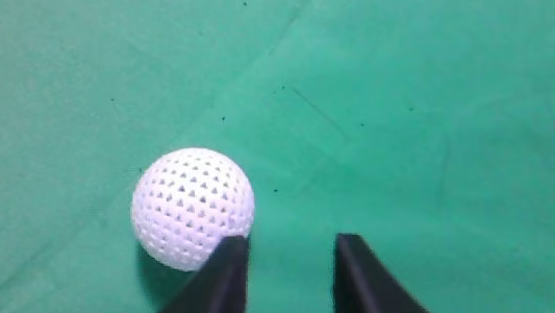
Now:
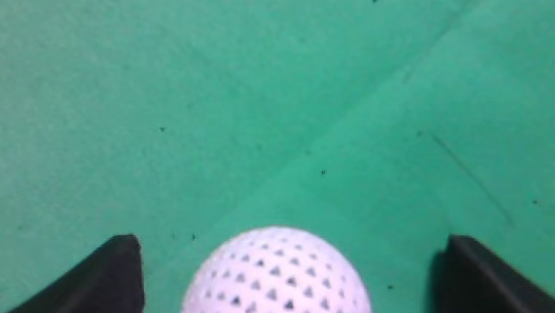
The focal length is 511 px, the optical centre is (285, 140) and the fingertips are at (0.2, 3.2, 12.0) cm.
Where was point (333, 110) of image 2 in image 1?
[226, 77]
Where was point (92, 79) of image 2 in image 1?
[61, 71]
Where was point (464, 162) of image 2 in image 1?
[314, 103]
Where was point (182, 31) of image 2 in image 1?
[121, 34]
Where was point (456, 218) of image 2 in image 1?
[312, 140]
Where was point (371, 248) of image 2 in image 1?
[259, 165]
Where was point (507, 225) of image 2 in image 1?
[346, 142]
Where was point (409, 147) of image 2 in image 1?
[277, 97]
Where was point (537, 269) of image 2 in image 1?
[368, 169]
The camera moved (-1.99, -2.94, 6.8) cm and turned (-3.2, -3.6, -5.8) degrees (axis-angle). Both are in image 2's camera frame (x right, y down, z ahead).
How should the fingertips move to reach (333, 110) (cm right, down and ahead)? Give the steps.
Same point in image 1: (226, 77)
Lens distortion: small
Without the rotation = (226, 77) rotated by (3.2, 3.6, 5.8) degrees = (266, 44)
Shift in x = 266 − 333 = -67 px
Pixels from centre = 266 − 285 = -19 px
Depth = (focal length × move right − pixels from centre × move ahead) ÷ shift = (511 × (-1.99) − (-19) × 6.8) ÷ (-67) = (-1016.89 − (-129.2)) ÷ (-67) = -887.69 ÷ (-67) = 13.2 cm
Right of the camera = (x − centre x) × depth ÷ focal length = (333 − 285) × 13.2 ÷ 511 = 1.2 cm
Down from the camera = (y − centre y) × depth ÷ focal length = (110 − 140) × 13.2 ÷ 511 = -0.8 cm
Offset = (right, down, depth) − fingertips = (1.2, -0.8, 13.2) − (0.2, 3.2, 12.0) = (1.0, -4.0, 1.2) cm
Between the fingers? no
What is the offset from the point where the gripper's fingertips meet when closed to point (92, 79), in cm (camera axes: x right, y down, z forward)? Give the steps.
Same point in image 1: (61, 71)
Lens distortion: small
Without the rotation = (61, 71) rotated by (3.2, 3.6, 5.8) degrees = (106, 23)
Shift in y = 23 − 79 = -56 px
Pixels from centre = 23 − 140 = -117 px
Depth = (focal length × move down − pixels from centre × move ahead) ÷ shift = (511 × (-2.94) − (-117) × 6.8) ÷ (-56) = (-1502.34 − (-795.6)) ÷ (-56) = -706.74 ÷ (-56) = 12.6 cm
Right of the camera = (x − centre x) × depth ÷ focal length = (92 − 285) × 12.6 ÷ 511 = -4.8 cm
Down from the camera = (y − centre y) × depth ÷ focal length = (79 − 140) × 12.6 ÷ 511 = -1.5 cm
Offset = (right, down, depth) − fingertips = (-4.8, -1.5, 12.6) − (0.2, 3.2, 12.0) = (-5.0, -4.7, 0.6) cm
Between the fingers? no
